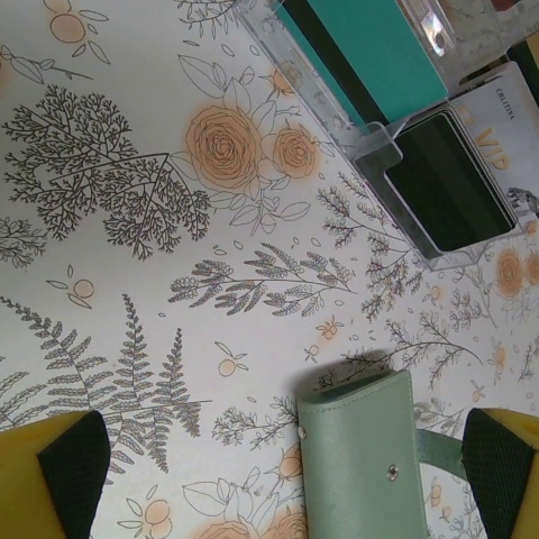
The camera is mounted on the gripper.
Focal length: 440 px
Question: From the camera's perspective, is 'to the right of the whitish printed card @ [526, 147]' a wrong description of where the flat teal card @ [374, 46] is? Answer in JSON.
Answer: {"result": "yes"}

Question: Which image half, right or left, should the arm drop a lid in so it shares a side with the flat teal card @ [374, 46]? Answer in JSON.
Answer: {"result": "right"}

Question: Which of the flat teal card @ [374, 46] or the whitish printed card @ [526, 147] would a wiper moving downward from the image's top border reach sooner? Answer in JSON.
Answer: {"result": "the flat teal card"}

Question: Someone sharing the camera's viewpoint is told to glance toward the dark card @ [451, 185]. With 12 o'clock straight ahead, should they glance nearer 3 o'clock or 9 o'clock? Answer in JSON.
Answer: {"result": "3 o'clock"}

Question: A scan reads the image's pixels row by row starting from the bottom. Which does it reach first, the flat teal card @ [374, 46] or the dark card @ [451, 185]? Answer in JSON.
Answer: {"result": "the dark card"}

